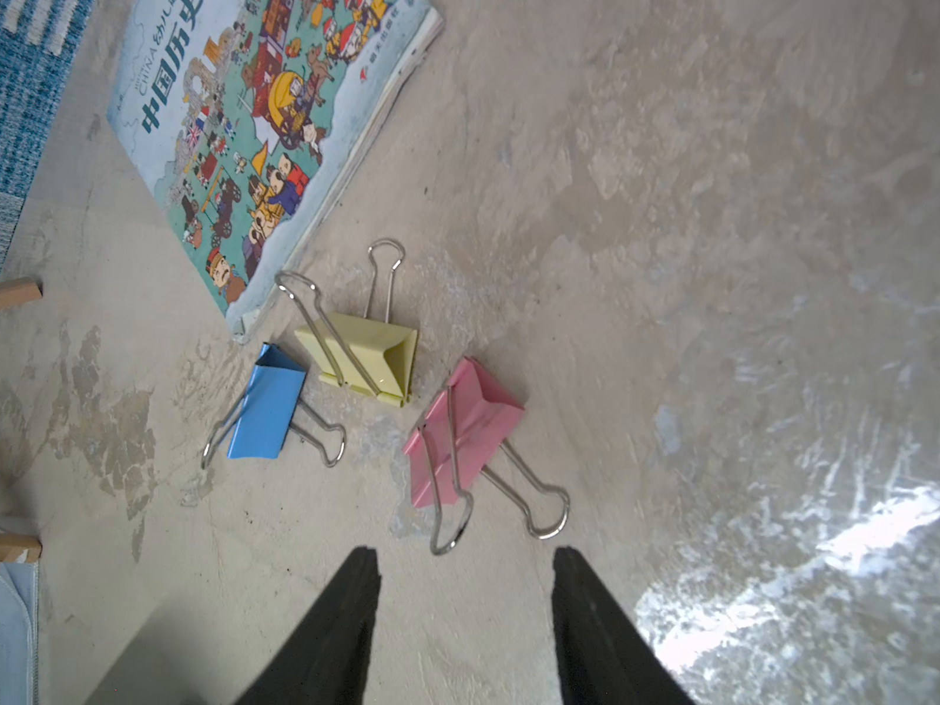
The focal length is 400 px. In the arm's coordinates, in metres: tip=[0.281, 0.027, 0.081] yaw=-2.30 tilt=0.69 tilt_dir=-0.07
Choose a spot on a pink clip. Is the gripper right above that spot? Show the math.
Pink clip: pixel (466, 439)
Where the gripper would land: (546, 497)
Offset right in the picture ≈ -0.029 m
Offset up in the picture ≈ 0.021 m
Picture right, in the arm's axes = (cos(yaw), sin(yaw)) = (cos(-2.30), sin(-2.30)) = (-0.666, -0.746)
Picture up, in the arm's axes = (-sin(yaw), cos(yaw)) = (0.746, -0.666)
Move = offset right × picture right + offset up × picture up = -0.029 × (-0.666, -0.746) + 0.021 × (0.746, -0.666) = (0.035, 0.008) m
Target = tip + move = (0.281, 0.027) + (0.035, 0.008) = (0.316, 0.035) m
Distance to move = √(0.035² + 0.008²) = 0.036 m
Lined up (within 0.02 m)? 0.036 ≥ 0.02, so no
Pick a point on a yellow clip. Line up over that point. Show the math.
Yellow clip: pixel (364, 357)
Where the gripper would land: (546, 497)
Offset right in the picture ≈ -0.074 m
Offset up in the picture ≈ 0.052 m
Picture right, in the arm's axes = (cos(yaw), sin(yaw)) = (cos(-2.30), sin(-2.30)) = (-0.666, -0.746)
Picture up, in the arm's axes = (-sin(yaw), cos(yaw)) = (0.746, -0.666)
Move = offset right × picture right + offset up × picture up = -0.074 × (-0.666, -0.746) + 0.052 × (0.746, -0.666) = (0.088, 0.021) m
Target = tip + move = (0.281, 0.027) + (0.088, 0.021) = (0.369, 0.048) m
Distance to move = √(0.088² + 0.021²) = 0.090 m
Lined up before moving (within 0.02 m)? 0.090 ≥ 0.02, so no
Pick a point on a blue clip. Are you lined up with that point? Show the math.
Blue clip: pixel (268, 402)
Where the gripper would land: (546, 497)
Offset right in the picture ≈ -0.140 m
Offset up in the picture ≈ 0.032 m
Picture right, in the arm's axes = (cos(yaw), sin(yaw)) = (cos(-2.30), sin(-2.30)) = (-0.666, -0.746)
Picture up, in the arm's axes = (-sin(yaw), cos(yaw)) = (0.746, -0.666)
Move = offset right × picture right + offset up × picture up = -0.140 × (-0.666, -0.746) + 0.032 × (0.746, -0.666) = (0.117, 0.083) m
Target = tip + move = (0.281, 0.027) + (0.117, 0.083) = (0.398, 0.110) m
Distance to move = √(0.117² + 0.083²) = 0.143 m
Lined up (within 0.02 m)? 0.143 ≥ 0.02, so no
